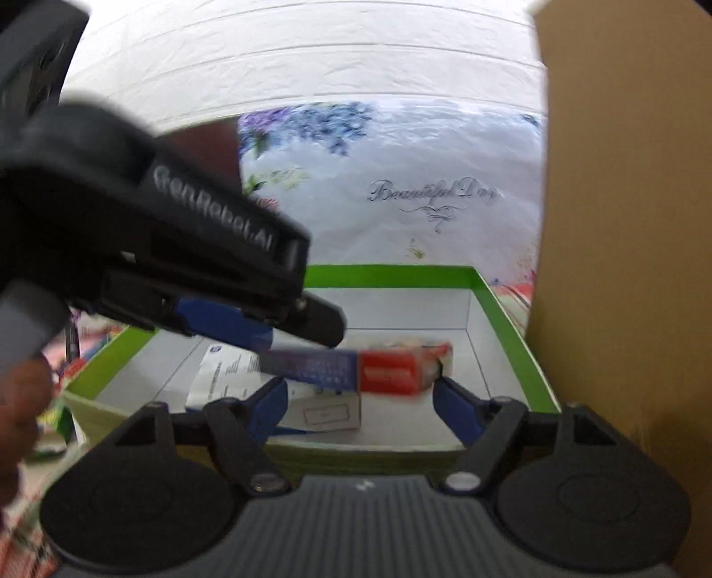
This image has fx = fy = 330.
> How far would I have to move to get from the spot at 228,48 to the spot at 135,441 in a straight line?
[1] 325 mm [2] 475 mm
[2]
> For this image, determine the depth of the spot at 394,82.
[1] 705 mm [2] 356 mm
[2]
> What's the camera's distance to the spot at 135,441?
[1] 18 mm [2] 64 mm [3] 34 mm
[2]
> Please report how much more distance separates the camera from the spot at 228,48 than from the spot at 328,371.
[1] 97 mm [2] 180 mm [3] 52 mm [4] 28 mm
[2]
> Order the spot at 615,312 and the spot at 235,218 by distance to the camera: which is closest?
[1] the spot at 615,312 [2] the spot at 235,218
[2]
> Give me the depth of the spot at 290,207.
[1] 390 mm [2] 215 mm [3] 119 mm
[1]
